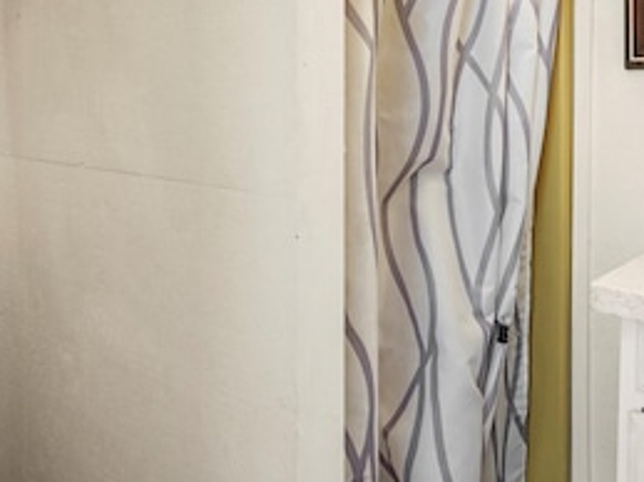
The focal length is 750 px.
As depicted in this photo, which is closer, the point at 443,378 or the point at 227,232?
the point at 227,232

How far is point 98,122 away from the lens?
121cm

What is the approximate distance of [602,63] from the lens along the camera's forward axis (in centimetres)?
148

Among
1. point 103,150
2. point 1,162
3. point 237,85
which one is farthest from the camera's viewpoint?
point 1,162

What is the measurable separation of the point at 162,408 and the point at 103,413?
0.53 ft

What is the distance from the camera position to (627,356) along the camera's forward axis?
1095 millimetres

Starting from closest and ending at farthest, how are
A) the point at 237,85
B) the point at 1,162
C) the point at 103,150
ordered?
the point at 237,85
the point at 103,150
the point at 1,162

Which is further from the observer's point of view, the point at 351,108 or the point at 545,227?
the point at 545,227

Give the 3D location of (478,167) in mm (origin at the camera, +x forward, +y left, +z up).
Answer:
(1289, -271, 131)

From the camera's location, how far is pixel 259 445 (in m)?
1.06

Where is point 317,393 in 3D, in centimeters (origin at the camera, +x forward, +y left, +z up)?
(102, 1, -20)

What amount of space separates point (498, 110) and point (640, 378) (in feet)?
1.60

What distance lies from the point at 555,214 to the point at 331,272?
73 centimetres

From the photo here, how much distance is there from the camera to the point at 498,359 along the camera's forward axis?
1.38 metres

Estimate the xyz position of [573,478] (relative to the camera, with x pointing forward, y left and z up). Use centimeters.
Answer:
(167, -54, -50)

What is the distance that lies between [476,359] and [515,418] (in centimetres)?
32

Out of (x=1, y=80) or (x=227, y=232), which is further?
(x=1, y=80)

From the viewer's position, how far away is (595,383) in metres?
1.60

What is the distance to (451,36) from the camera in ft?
3.91

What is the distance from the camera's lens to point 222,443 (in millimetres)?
1109

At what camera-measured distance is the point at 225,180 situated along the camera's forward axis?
40.7 inches

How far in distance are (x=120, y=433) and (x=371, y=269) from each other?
50 centimetres

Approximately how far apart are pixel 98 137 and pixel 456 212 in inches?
24.3
